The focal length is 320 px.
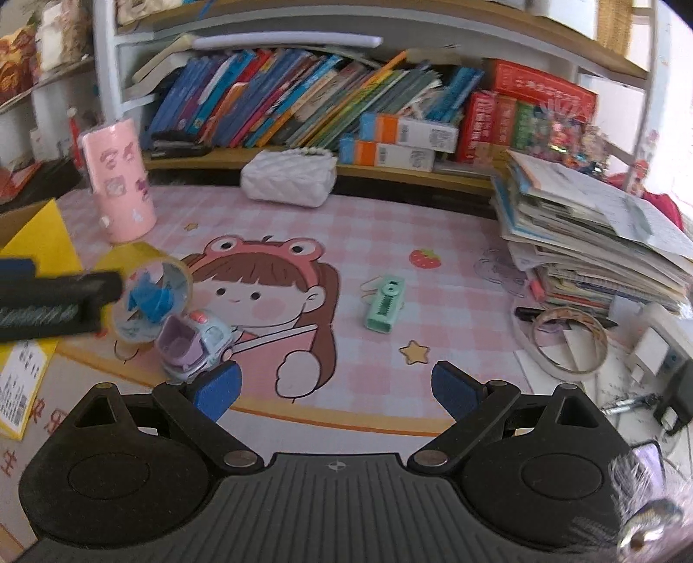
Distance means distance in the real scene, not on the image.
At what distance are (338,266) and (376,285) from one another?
48mm

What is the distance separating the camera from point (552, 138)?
0.380 m

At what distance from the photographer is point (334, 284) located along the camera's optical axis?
325 millimetres

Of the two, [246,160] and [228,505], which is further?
[246,160]

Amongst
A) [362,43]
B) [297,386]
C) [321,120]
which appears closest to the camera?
[297,386]

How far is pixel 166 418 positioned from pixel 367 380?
0.187 meters

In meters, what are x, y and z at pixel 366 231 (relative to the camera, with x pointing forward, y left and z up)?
(0.405, -0.038, 0.072)

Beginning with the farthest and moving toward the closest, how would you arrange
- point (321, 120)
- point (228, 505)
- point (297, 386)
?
point (321, 120)
point (297, 386)
point (228, 505)

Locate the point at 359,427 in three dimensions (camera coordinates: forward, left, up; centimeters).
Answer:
(21.0, -1.6, -9.7)

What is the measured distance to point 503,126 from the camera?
478 mm

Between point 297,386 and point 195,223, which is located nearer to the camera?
point 297,386

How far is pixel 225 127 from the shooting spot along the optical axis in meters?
0.524

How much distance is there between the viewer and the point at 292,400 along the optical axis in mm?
225

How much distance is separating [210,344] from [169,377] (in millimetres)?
52

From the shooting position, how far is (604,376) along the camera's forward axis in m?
0.215

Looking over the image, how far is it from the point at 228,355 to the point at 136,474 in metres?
0.211

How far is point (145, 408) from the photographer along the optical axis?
7.4cm

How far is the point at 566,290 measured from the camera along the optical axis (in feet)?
0.949

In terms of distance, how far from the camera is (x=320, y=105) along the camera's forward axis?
48.7cm

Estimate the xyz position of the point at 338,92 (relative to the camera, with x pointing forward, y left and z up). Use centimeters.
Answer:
(46.7, -0.3, 32.6)

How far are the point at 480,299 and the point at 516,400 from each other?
0.259 metres

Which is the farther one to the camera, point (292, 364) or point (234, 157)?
point (234, 157)

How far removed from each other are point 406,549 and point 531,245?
34.8cm
